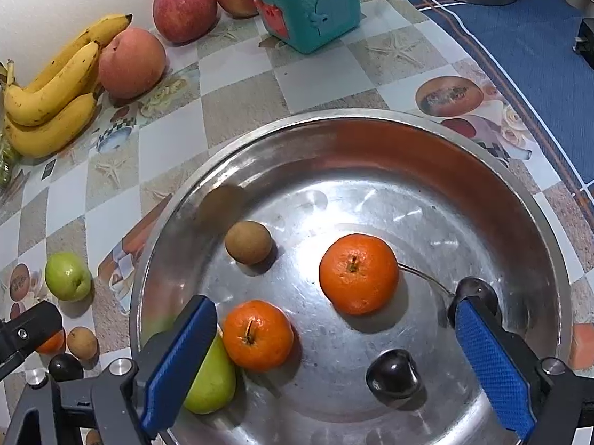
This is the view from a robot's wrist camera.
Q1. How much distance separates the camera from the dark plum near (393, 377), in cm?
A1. 13.9 centimetres.

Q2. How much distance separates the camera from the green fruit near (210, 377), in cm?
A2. 14.1 centimetres.

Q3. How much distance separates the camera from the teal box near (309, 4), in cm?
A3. 21.2 centimetres.

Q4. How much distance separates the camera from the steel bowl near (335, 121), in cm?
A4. 18.7 centimetres.

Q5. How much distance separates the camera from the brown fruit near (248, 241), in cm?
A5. 17.6 centimetres.

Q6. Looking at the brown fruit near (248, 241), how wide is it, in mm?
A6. 29 millimetres.

